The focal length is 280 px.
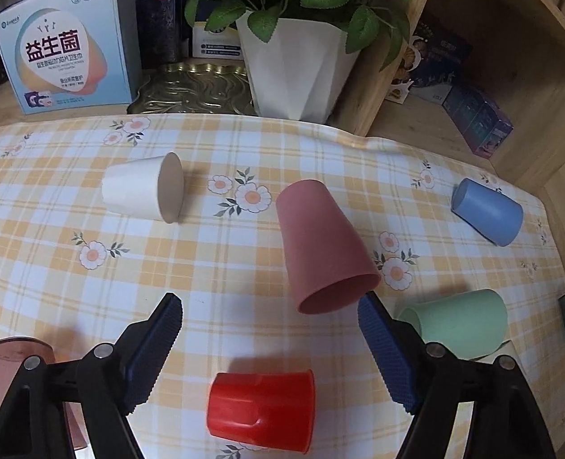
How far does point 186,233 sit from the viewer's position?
255 mm

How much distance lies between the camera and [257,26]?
0.194m

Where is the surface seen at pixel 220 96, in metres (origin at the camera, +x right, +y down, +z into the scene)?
(-0.104, -0.227, 0.423)

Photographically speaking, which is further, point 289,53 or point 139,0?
point 139,0

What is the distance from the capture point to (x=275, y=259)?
0.260 meters

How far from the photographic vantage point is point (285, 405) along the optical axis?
145 millimetres

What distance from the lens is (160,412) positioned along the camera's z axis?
0.550ft

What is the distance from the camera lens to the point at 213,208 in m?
0.275

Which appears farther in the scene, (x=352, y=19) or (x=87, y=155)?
(x=87, y=155)

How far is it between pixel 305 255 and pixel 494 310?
192 millimetres

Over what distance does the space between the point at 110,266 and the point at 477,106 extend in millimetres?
735

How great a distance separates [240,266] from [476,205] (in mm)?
317

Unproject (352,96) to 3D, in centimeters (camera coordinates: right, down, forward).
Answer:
(10.1, -18.6, 34.8)

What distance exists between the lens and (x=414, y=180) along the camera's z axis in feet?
1.179

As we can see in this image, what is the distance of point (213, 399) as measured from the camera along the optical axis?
0.148 metres

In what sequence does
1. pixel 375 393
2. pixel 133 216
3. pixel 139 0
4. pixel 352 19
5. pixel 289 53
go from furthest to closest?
pixel 139 0
pixel 289 53
pixel 133 216
pixel 375 393
pixel 352 19

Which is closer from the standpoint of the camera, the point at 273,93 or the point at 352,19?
the point at 352,19

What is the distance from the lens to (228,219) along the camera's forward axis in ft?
0.892

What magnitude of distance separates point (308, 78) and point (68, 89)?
0.404 metres

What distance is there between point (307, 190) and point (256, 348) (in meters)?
0.142

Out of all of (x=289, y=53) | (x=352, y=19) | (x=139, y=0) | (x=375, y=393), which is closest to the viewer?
(x=352, y=19)

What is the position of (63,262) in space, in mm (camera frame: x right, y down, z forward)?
(-215, 35, 208)

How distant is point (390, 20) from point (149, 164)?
256 millimetres
